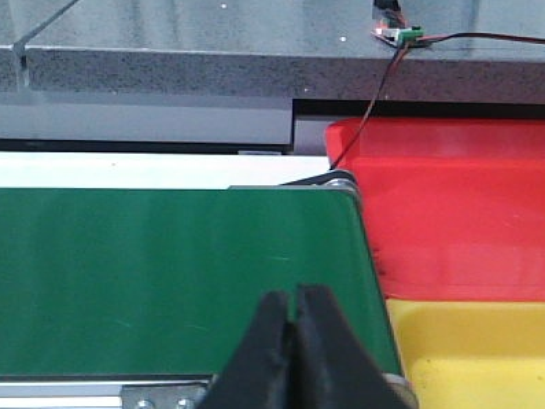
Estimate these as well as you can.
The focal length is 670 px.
From the camera, how far is the glossy red plastic tray seen at (514, 206)? It may not be in the frame, in which case answer none.

52.8 centimetres

How far away from the viewer does the surface at (496, 327) sit?

37.2 centimetres

